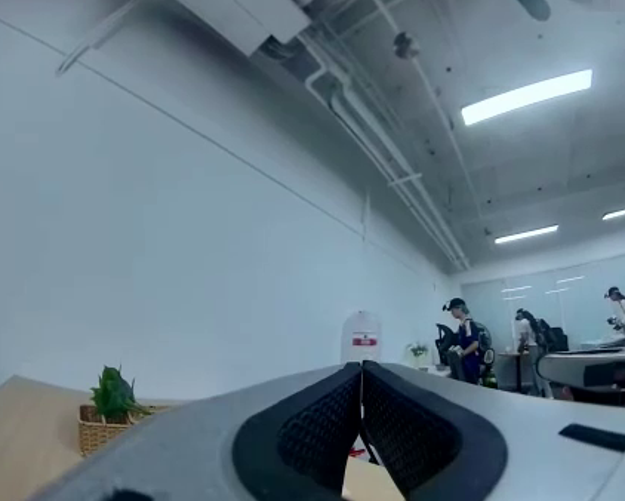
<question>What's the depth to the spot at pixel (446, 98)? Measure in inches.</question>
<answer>78.3 inches</answer>
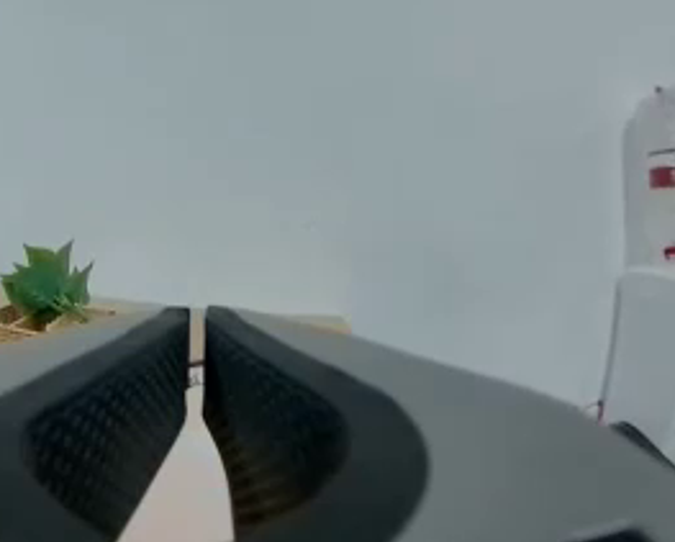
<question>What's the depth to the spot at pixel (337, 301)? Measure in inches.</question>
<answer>44.2 inches</answer>
